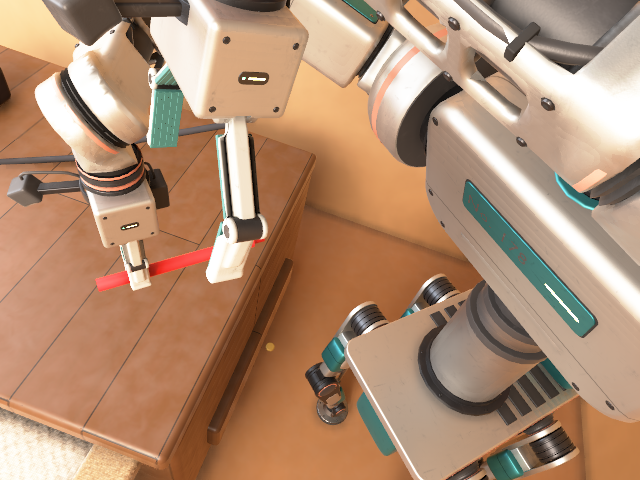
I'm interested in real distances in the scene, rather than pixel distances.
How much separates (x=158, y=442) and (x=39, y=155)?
2.595 feet

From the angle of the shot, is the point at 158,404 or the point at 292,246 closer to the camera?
the point at 158,404

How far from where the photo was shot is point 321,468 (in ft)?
4.340

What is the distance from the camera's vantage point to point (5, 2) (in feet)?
5.452

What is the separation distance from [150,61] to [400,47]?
1.055 feet

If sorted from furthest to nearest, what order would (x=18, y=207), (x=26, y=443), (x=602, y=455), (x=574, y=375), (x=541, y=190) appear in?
1. (x=602, y=455)
2. (x=18, y=207)
3. (x=26, y=443)
4. (x=574, y=375)
5. (x=541, y=190)

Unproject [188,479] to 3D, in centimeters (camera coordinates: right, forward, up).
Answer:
(-31.3, 111.5, -57.0)

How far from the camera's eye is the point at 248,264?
1.081 meters

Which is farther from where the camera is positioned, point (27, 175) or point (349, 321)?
point (349, 321)

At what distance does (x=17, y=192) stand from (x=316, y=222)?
146.5 cm

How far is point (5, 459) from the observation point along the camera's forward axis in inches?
32.19

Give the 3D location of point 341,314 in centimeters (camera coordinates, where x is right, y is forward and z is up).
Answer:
(7.6, 165.1, -26.2)

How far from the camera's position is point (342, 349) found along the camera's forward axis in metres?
1.111

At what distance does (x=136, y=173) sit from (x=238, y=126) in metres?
0.230

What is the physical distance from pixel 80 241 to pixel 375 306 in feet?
2.240

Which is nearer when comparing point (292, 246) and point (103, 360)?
point (103, 360)

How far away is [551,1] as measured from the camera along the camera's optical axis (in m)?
0.159

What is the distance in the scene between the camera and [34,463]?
2.696 feet

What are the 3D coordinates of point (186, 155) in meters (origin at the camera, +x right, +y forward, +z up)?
(-0.361, 1.268, 0.228)

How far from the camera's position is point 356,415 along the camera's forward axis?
1.436 meters

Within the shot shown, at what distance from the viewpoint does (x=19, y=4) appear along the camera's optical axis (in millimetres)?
1650

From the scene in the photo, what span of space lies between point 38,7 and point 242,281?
1347 millimetres

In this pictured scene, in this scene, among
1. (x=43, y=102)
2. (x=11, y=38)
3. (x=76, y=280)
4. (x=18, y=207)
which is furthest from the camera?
(x=11, y=38)
